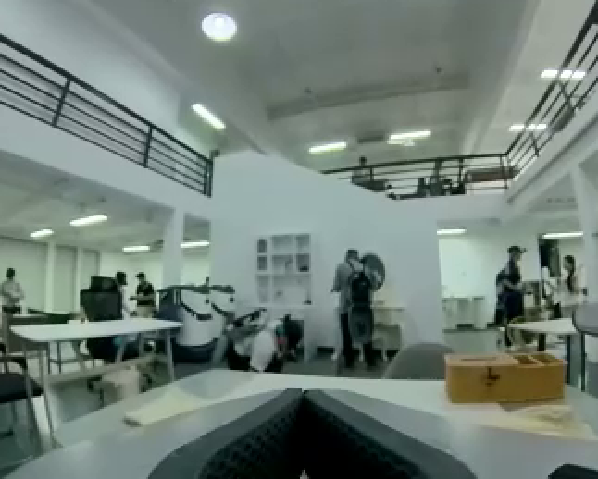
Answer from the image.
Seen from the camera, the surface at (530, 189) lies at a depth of 385.8 cm.
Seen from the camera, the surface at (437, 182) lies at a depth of 570.6 cm.
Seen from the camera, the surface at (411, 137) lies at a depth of 807.5 cm.
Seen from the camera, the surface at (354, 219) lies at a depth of 432.7 cm.
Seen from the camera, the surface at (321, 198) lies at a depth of 454.3 cm.
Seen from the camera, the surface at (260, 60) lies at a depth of 573.6 cm.
